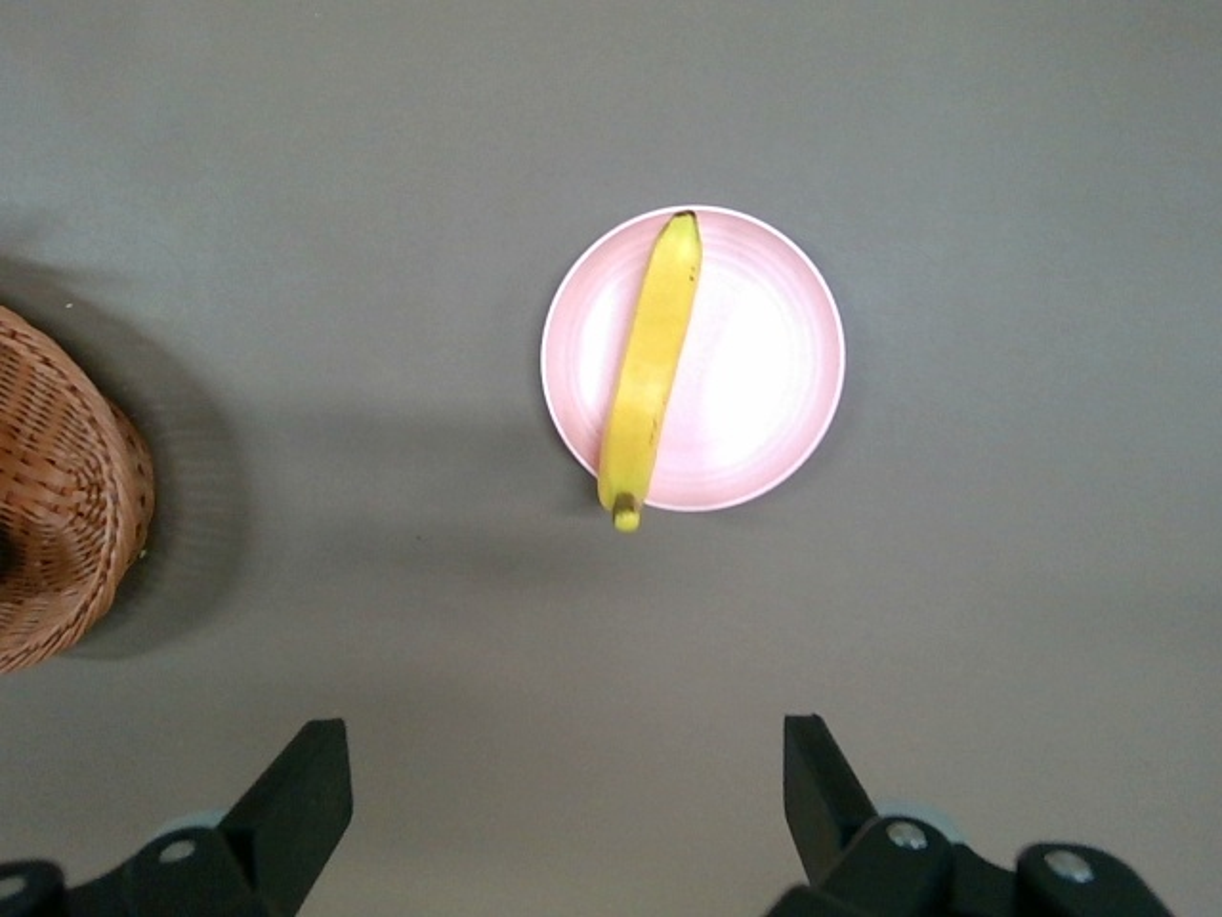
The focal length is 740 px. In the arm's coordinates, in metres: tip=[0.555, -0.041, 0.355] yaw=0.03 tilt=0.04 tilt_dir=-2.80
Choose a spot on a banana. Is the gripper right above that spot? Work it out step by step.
Banana: at (673, 276)
Spot straight below the gripper: (614, 491)
Gap right in the image ≈ 0.038 m
Gap up in the image ≈ 0.134 m
Image right, in the arm's axes = (cos(yaw), sin(yaw)) = (cos(0.03), sin(0.03)) = (1.000, 0.030)
Image up, in the arm's axes = (-sin(yaw), cos(yaw)) = (-0.030, 1.000)
Move = gap right · image right + gap up · image up = 0.038 · (1.000, 0.030) + 0.134 · (-0.030, 1.000) = (0.034, 0.135) m
Goal = tip + move = (0.555, -0.041) + (0.034, 0.135) = (0.589, 0.094) m
Distance to move = √(0.034² + 0.135²) = 0.139 m
Lined up (within 0.02 m)? 0.139 ≥ 0.02, so no
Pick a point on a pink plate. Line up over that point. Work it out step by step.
Pink plate: at (760, 367)
Spot straight below the gripper: (614, 491)
Gap right in the image ≈ 0.098 m
Gap up in the image ≈ 0.077 m
Image right, in the arm's axes = (cos(yaw), sin(yaw)) = (cos(0.03), sin(0.03)) = (1.000, 0.030)
Image up, in the arm's axes = (-sin(yaw), cos(yaw)) = (-0.030, 1.000)
Move = gap right · image right + gap up · image up = 0.098 · (1.000, 0.030) + 0.077 · (-0.030, 1.000) = (0.096, 0.080) m
Goal = tip + move = (0.555, -0.041) + (0.096, 0.080) = (0.651, 0.039) m
Distance to move = √(0.096² + 0.080²) = 0.125 m
Lined up already (within 0.02 m)? 0.125 ≥ 0.02, so no
